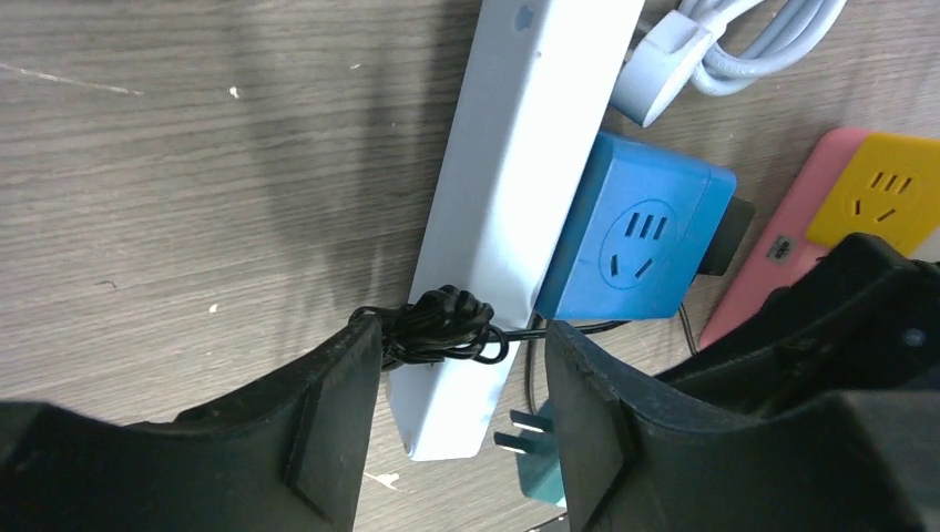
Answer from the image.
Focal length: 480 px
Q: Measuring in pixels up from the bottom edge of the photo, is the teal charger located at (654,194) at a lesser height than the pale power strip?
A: yes
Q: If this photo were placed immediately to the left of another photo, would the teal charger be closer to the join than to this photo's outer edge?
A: yes
